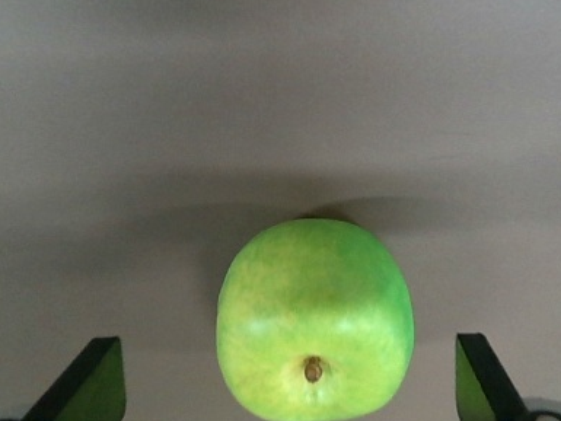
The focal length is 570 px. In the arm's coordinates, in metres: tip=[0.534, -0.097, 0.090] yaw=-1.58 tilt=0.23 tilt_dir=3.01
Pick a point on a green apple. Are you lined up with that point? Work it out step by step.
Green apple: at (315, 316)
Where the gripper would land: (304, 221)
Offset right in the picture ~ 0.006 m
Offset up in the picture ~ -0.020 m
Picture right, in the arm's axes = (cos(yaw), sin(yaw)) = (cos(-1.58), sin(-1.58)) = (-0.009, -1.000)
Picture up, in the arm's axes = (-sin(yaw), cos(yaw)) = (1.000, -0.009)
Move = offset right * picture right + offset up * picture up = 0.006 * (-0.009, -1.000) + (-0.020) * (1.000, -0.009) = (-0.020, -0.006) m
Target = tip + move = (0.534, -0.097) + (-0.020, -0.006) = (0.514, -0.103) m
Distance to move = sqrt((-0.020)**2 + (-0.006)**2) = 0.021 m
Lined up (within 0.02 m)? 0.021 >= 0.02, so no
